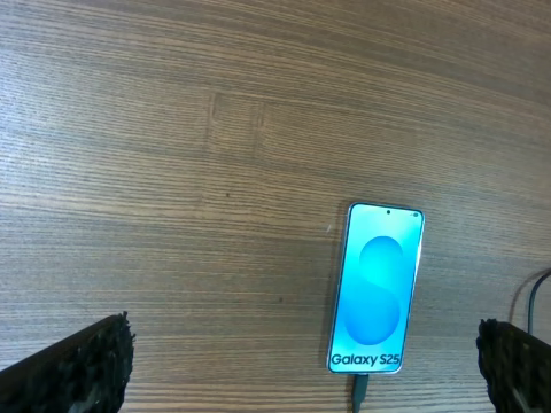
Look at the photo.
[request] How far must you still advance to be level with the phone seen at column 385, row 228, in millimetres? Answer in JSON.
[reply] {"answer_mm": 202}
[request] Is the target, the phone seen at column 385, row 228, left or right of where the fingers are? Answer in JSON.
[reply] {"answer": "right"}
